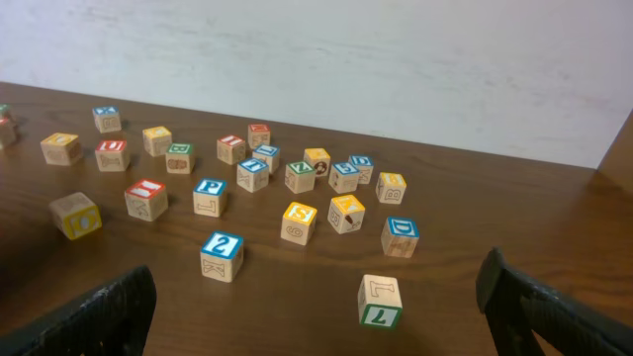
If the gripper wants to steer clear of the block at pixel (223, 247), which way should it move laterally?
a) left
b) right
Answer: b
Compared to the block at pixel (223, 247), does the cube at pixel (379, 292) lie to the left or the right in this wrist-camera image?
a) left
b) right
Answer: b
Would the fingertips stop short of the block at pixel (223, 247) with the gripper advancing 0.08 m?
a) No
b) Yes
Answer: b
